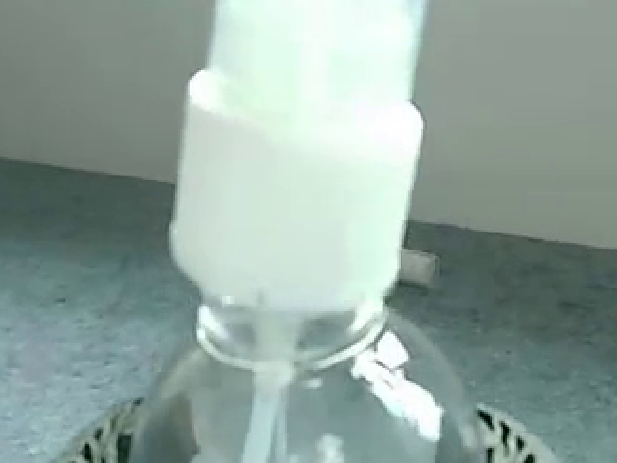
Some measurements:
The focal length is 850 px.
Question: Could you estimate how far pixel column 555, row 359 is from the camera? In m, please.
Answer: 0.38 m

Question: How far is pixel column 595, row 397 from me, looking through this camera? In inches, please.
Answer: 14 in

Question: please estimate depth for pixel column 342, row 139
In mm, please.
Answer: 78 mm

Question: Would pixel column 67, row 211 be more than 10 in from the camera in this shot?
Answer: Yes

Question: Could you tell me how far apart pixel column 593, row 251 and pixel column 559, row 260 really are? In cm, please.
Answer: 2 cm

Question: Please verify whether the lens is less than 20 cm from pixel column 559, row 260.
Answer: No

